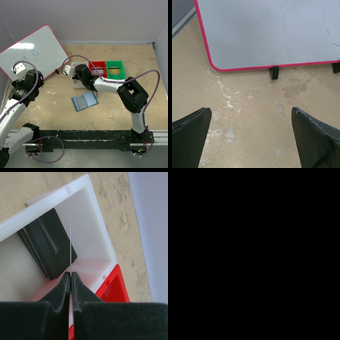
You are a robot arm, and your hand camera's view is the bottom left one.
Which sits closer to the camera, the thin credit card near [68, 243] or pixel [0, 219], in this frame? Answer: The nearer one is pixel [0, 219].
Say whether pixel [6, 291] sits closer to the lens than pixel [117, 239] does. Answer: yep
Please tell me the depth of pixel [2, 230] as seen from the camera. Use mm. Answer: I'd estimate 102 mm.
